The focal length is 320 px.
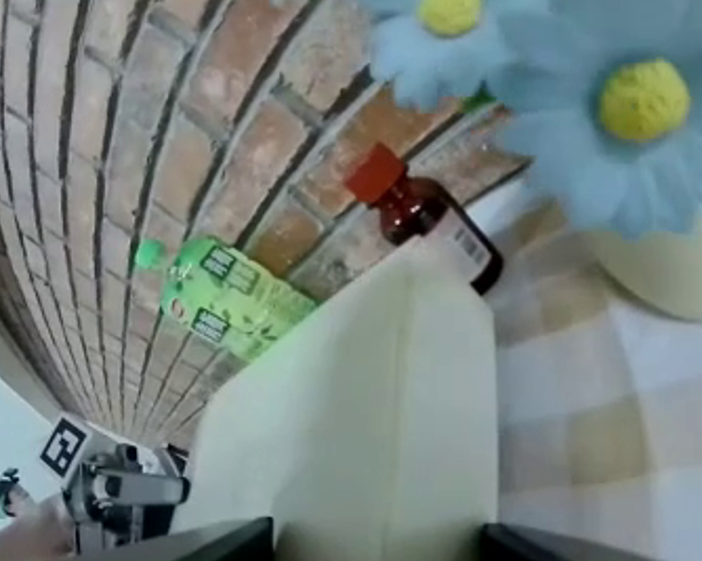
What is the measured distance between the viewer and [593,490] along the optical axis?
75 millimetres

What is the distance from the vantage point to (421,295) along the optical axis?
0.318 feet

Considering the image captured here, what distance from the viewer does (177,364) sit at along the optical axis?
0.61 metres

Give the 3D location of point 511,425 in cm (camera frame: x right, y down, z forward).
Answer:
(7.1, 6.1, 11.8)

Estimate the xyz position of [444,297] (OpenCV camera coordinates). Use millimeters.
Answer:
(30, 5, 101)

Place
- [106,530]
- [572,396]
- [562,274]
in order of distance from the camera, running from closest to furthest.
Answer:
[572,396]
[562,274]
[106,530]

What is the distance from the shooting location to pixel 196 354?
55.8cm

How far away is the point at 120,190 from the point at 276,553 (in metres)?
0.39

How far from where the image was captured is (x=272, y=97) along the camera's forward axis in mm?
235

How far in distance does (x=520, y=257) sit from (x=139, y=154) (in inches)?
13.49

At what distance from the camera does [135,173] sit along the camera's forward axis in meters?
0.30

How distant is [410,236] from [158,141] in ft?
0.84

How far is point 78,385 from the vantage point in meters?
1.02

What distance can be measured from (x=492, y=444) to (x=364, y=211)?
0.760 feet

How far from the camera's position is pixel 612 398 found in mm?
91

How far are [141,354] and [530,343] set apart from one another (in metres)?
0.74

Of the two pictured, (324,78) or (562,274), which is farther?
(324,78)

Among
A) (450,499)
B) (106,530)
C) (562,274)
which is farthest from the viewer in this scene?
(106,530)

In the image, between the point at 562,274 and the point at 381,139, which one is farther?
the point at 381,139

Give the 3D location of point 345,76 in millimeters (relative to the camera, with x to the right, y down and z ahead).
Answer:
(-5, -143, 215)

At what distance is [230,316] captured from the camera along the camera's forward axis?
290 mm

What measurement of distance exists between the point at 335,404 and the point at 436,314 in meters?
0.04

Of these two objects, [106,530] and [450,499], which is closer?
[450,499]
